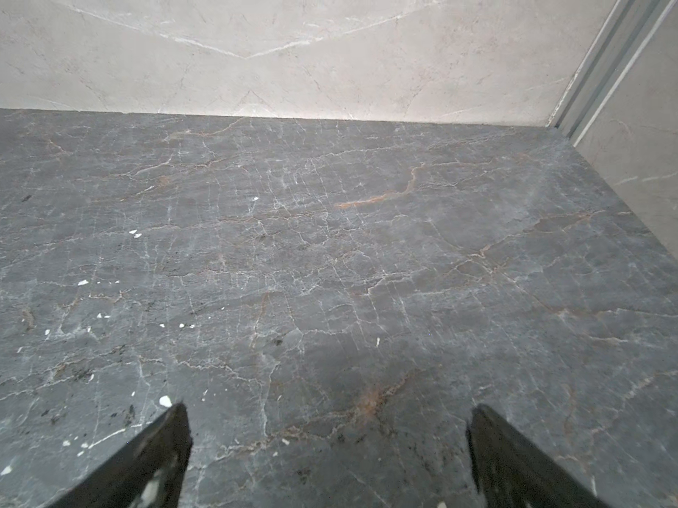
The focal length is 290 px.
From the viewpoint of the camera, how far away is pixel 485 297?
22.1 cm

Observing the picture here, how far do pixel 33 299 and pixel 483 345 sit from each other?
32.7 cm

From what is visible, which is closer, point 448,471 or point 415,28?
point 448,471

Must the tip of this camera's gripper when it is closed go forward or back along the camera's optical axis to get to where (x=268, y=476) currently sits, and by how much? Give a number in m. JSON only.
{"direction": "forward", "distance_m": 0.054}

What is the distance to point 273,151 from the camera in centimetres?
33.5

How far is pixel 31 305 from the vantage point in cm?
20.2

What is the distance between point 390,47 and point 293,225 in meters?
0.261

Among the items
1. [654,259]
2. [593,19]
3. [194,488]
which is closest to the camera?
[194,488]

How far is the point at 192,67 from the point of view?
0.373 metres

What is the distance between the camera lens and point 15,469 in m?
0.144

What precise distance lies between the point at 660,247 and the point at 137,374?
0.427 meters

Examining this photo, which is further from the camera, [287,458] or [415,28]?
[415,28]

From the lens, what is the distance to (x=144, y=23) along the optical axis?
34.1 cm

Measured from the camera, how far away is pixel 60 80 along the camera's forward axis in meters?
0.381

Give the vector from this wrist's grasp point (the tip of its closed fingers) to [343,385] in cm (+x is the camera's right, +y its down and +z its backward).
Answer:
(0.6, 2.6, -8.3)

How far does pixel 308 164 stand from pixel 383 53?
0.176 m

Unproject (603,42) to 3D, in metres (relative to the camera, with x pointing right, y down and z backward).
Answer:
(0.315, -0.237, -0.350)

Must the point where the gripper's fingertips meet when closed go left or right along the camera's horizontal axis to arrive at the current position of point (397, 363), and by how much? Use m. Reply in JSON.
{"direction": "right", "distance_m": 0.041}

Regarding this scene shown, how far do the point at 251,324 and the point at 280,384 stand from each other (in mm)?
46

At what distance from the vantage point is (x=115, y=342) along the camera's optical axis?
7.41 inches

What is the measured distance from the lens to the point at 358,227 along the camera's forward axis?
0.861 ft

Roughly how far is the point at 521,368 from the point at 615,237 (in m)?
0.176

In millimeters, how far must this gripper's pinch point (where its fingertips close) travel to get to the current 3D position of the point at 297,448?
82

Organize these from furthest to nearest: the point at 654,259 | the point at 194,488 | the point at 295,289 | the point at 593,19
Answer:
the point at 593,19, the point at 654,259, the point at 295,289, the point at 194,488

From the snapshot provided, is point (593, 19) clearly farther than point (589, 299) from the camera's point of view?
Yes

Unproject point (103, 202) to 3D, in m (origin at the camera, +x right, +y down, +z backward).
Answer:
(-0.231, -0.047, -0.273)

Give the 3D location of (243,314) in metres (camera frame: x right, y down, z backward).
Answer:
(-0.070, 0.041, -0.204)
